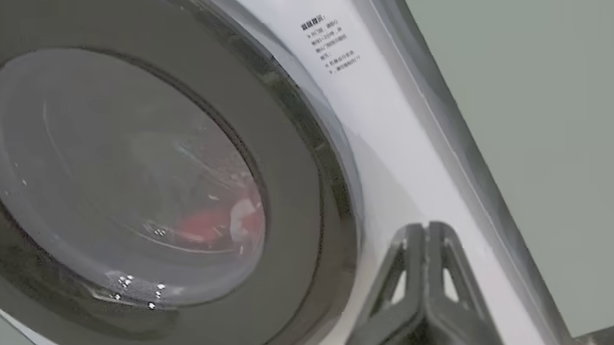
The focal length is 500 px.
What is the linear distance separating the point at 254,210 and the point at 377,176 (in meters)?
0.160

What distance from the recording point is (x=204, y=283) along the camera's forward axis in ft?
2.123

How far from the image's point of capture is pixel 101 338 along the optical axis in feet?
2.154

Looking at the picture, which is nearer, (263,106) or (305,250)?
(263,106)

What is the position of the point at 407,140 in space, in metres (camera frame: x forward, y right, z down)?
(0.456, 0.094, -0.029)

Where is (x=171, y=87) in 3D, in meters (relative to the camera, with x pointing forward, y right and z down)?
(0.492, -0.119, -0.076)

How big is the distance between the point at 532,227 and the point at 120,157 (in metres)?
0.456

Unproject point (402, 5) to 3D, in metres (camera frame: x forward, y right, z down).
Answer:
(0.427, 0.083, -0.144)

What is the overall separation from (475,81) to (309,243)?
0.225 metres

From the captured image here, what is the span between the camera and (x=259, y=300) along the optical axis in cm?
57.1

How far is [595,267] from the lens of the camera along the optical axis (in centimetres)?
48.5

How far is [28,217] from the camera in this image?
0.651 meters

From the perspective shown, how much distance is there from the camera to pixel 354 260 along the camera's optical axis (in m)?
0.490

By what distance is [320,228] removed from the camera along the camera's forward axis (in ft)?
1.596

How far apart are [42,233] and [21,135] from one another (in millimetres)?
124

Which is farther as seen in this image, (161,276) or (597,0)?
(161,276)

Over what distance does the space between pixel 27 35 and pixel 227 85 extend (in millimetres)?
178

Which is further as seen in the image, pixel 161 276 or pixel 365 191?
pixel 161 276

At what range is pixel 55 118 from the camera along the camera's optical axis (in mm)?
581

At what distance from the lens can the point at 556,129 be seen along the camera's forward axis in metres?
0.428

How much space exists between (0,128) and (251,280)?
0.304 meters

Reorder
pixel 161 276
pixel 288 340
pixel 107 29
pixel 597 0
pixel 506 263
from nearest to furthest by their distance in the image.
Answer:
pixel 597 0 → pixel 107 29 → pixel 506 263 → pixel 288 340 → pixel 161 276

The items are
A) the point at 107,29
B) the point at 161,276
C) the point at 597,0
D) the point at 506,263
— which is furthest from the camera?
the point at 161,276
